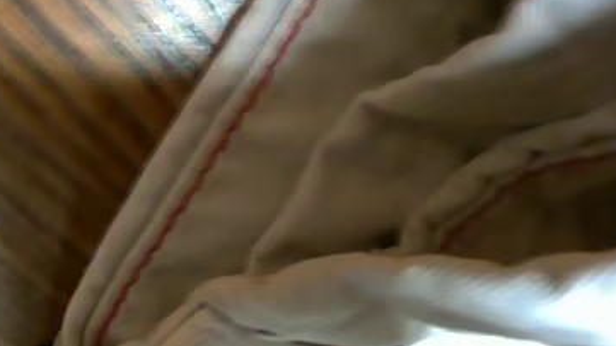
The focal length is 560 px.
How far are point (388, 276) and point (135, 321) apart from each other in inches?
1.47

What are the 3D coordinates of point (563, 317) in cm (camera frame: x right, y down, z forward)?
(3.2, 1.9, 7.6)

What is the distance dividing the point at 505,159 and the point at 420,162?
1.2 centimetres

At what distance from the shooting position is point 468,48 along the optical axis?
0.075 m

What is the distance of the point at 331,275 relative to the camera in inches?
2.96

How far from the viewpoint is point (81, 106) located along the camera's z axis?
71mm

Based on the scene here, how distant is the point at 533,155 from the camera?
0.278ft

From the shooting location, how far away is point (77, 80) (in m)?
0.069

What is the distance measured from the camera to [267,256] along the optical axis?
0.081 metres

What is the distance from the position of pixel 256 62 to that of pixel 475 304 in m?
0.043

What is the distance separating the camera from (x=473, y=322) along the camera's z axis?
0.256ft

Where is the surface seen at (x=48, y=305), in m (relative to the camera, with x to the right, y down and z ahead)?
(-0.041, 0.021, 0.083)

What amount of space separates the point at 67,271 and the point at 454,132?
0.061m

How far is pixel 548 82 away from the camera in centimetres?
7.9

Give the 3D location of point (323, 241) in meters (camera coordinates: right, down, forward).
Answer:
(0.002, 0.010, 0.082)

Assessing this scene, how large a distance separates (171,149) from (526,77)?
0.158ft

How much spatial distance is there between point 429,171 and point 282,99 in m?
0.025

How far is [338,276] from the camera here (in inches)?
2.96
